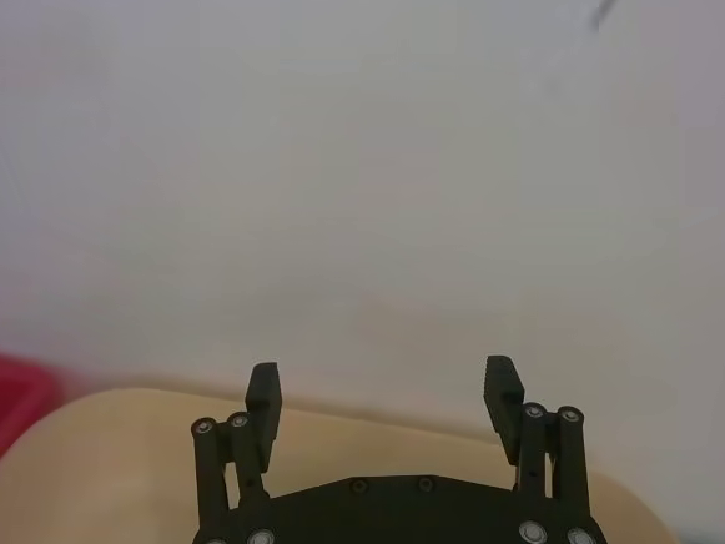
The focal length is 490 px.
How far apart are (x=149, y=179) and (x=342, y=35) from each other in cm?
10.9

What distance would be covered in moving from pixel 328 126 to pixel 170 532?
0.823 feet

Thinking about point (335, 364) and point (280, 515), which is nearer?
point (280, 515)

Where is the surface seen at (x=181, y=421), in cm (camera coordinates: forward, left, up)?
(28.2, 10.4, -8.6)

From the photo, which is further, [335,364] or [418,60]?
[335,364]

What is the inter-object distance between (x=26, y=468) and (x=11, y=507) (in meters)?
0.018

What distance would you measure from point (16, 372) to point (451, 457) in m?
0.250

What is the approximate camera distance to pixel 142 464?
300 mm

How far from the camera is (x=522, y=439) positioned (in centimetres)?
14.1

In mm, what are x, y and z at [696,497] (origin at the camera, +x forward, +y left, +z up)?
(304, -208, -141)

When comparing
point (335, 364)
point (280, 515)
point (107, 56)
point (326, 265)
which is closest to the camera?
point (280, 515)

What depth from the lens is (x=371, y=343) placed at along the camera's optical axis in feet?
0.846

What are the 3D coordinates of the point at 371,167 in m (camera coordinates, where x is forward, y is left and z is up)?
(0.208, -0.004, 0.044)

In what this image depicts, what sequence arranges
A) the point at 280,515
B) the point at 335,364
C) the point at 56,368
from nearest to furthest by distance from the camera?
the point at 280,515 < the point at 335,364 < the point at 56,368

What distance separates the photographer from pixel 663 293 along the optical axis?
227 millimetres

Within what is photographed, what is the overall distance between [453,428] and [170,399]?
16.3 cm

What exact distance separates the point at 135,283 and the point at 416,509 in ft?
0.673

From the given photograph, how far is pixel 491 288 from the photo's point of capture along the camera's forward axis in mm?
235

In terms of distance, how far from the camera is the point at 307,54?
18.4 cm

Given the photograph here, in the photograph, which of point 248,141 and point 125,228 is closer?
point 248,141

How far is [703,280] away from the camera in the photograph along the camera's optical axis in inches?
8.70

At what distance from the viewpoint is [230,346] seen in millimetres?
272

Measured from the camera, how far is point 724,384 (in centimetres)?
24.9
